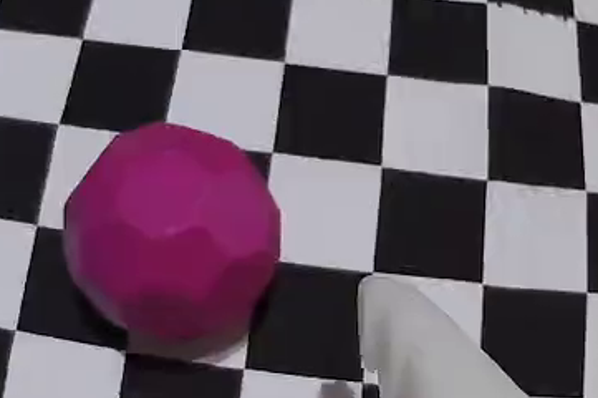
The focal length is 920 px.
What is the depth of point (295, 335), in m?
0.152
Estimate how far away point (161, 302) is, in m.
0.128
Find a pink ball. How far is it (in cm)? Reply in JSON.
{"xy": [176, 232], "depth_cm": 12.6}
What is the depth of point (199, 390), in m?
0.147
